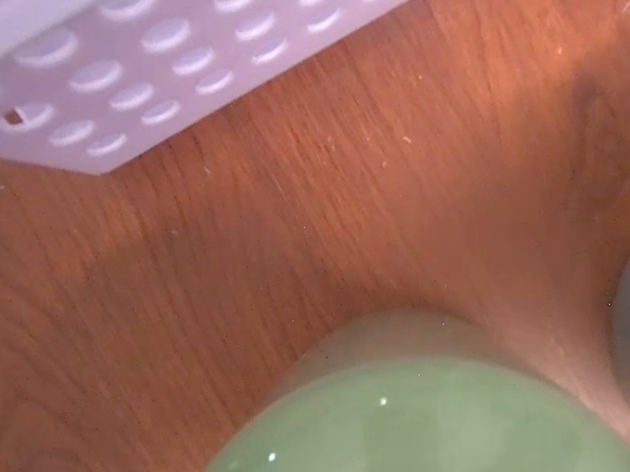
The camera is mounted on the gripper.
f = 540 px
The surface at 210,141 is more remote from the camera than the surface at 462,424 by 93 mm.
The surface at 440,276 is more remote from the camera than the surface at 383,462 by 84 mm.
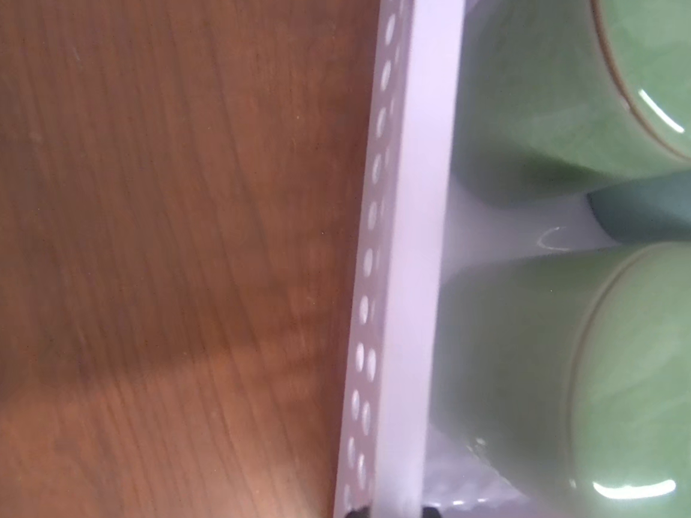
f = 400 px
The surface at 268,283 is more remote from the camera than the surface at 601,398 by 68 mm.
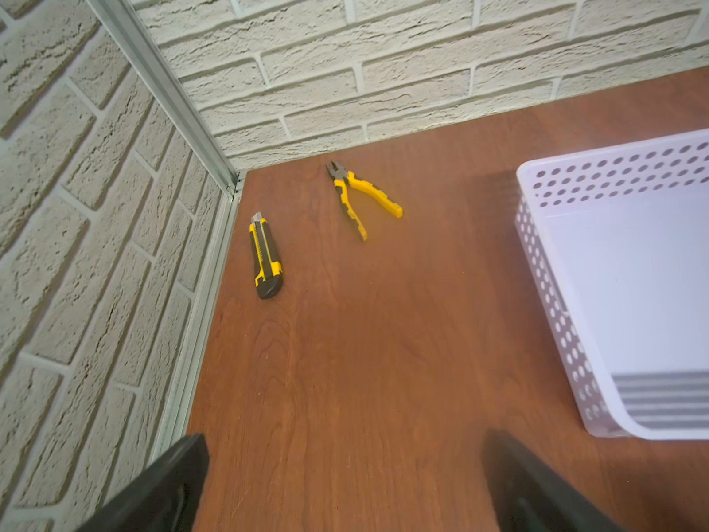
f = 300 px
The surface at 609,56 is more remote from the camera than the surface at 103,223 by 129 mm.
